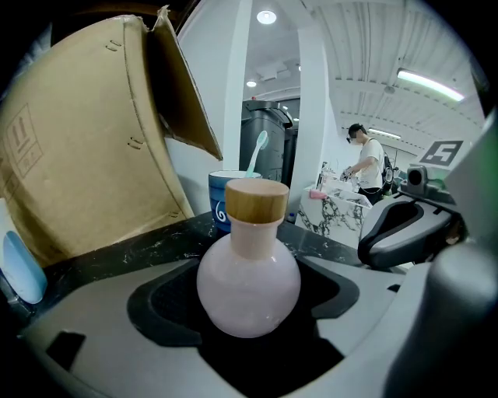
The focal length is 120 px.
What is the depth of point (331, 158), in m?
4.384
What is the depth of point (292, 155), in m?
1.248
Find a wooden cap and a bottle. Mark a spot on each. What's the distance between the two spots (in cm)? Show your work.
Wooden cap: pixel (257, 200), depth ~ 5.8 cm
Bottle: pixel (247, 274), depth ~ 6.4 cm
Difference across the image ~ 4.5 cm
Depth difference = 6.4 - 5.8 = 0.6 cm
Distance = sqrt(difference across the image**2 + depth difference**2) = sqrt(4.5**2 + 0.6**2) = 4.5 cm
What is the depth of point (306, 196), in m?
0.721
